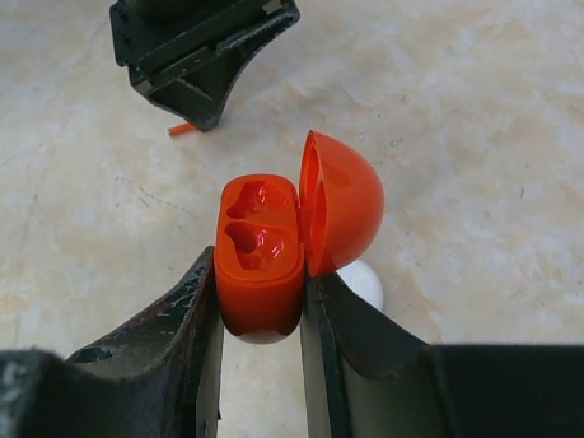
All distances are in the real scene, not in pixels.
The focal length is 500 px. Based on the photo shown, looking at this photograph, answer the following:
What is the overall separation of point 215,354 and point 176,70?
0.631 feet

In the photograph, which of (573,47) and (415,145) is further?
(573,47)

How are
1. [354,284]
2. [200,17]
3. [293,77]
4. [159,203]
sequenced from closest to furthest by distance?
[200,17], [354,284], [159,203], [293,77]

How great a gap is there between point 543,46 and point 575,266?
17.8cm

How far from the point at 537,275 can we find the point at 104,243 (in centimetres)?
28.2

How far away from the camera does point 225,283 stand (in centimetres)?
11.3

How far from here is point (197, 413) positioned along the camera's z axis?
0.278ft

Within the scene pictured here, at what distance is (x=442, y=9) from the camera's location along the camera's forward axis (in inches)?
15.79

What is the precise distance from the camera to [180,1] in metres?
0.24

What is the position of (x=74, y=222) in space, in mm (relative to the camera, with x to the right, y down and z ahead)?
(-150, 2, 340)

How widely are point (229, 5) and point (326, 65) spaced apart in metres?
0.16

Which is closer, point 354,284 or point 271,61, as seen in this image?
point 354,284

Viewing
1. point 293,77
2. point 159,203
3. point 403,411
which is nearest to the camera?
point 403,411

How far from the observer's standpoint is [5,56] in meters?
0.40

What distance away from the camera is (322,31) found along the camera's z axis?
396 mm

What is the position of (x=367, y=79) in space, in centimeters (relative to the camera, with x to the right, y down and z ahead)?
(5.7, -10.7, 37.7)

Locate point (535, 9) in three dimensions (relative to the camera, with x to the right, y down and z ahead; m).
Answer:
(0.198, -0.171, 0.399)

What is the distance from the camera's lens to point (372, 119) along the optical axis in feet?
1.20

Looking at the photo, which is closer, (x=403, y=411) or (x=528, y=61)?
(x=403, y=411)

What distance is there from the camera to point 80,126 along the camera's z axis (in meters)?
0.37

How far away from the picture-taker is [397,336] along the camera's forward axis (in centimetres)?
8.5

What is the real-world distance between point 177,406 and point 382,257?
26.7 cm

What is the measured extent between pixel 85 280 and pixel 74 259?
1.8 centimetres
